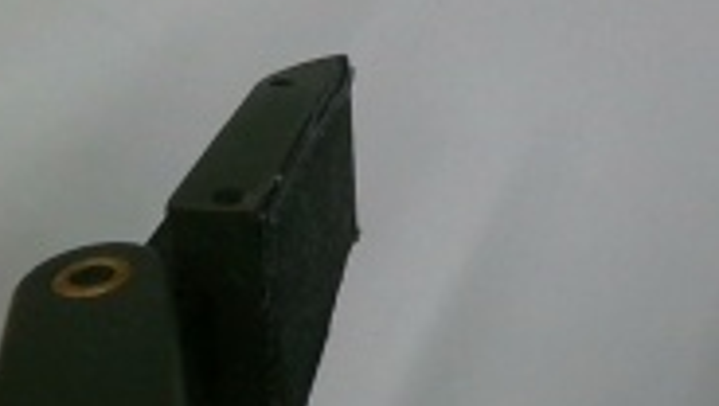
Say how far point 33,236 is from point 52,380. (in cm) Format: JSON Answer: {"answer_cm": 13.7}
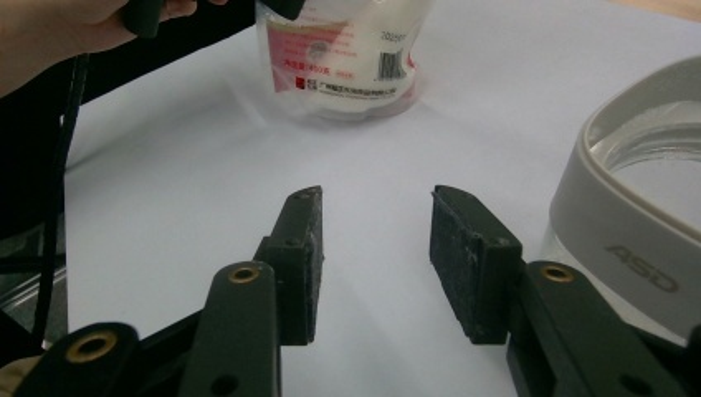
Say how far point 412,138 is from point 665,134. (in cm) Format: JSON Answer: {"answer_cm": 16.1}
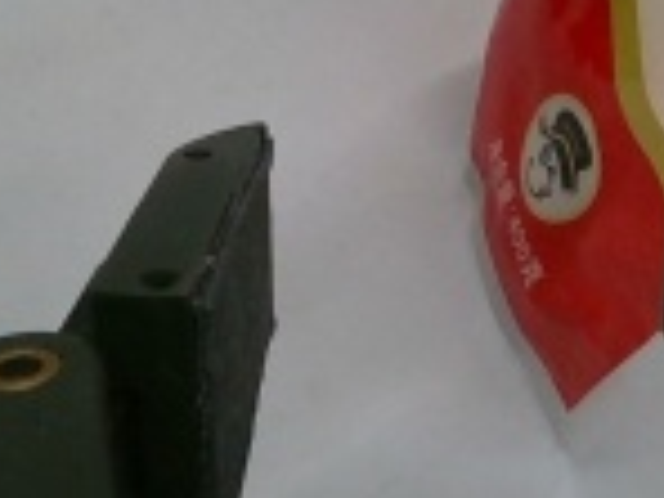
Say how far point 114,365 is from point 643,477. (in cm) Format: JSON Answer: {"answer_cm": 13.9}
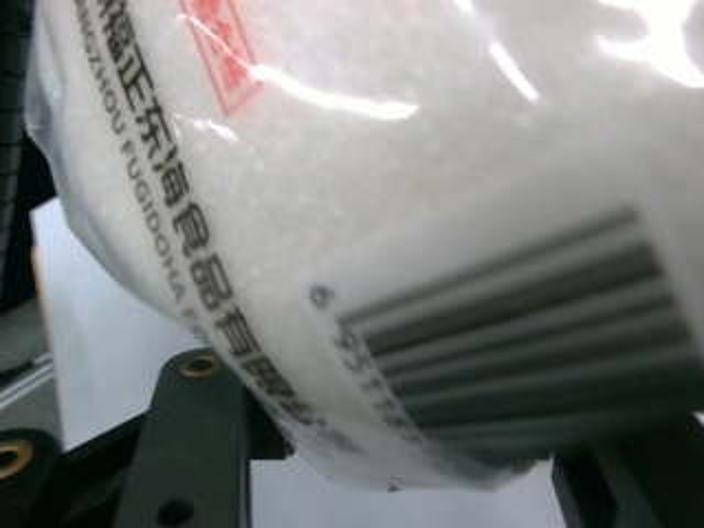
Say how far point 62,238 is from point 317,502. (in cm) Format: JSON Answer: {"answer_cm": 26.2}
